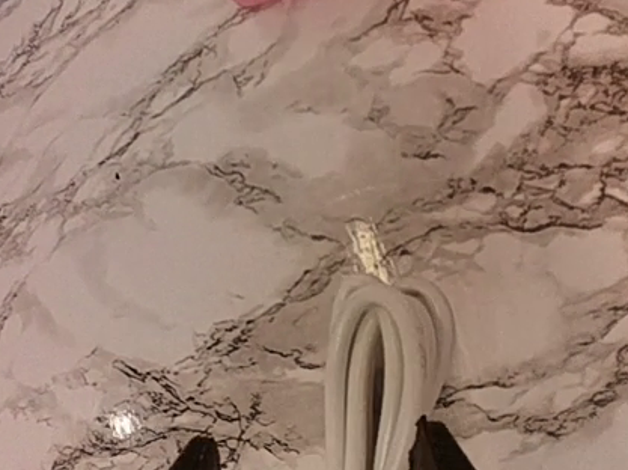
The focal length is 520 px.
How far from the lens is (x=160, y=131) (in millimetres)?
256

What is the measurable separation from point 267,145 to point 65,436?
7.02 inches

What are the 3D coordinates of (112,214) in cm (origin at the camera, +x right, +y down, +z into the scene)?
(-10.4, -0.9, 25.4)

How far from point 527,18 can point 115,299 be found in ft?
0.76

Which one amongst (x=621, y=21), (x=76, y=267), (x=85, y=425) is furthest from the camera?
(x=76, y=267)

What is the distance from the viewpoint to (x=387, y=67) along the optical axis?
21.9cm

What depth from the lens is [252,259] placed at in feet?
0.72

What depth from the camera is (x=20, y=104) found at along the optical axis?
311mm

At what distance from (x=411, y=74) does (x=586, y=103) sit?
0.249 feet

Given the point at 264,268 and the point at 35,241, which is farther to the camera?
the point at 35,241

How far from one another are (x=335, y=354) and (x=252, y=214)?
0.07 metres

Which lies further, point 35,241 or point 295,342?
point 35,241

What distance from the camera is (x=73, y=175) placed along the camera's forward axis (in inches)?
10.71

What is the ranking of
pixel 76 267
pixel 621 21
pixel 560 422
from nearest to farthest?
pixel 560 422 → pixel 621 21 → pixel 76 267

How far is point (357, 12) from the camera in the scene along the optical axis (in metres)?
0.23

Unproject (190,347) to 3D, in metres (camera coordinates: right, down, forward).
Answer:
(-0.053, 0.049, 0.220)

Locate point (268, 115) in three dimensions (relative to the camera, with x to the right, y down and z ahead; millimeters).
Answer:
(-21, -55, 235)

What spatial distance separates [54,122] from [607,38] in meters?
0.31

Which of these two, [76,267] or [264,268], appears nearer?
[264,268]

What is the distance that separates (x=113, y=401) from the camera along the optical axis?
22.6 centimetres

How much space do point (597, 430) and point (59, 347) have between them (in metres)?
0.25

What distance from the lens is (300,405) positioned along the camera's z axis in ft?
0.65

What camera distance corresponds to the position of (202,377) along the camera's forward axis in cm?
21.4
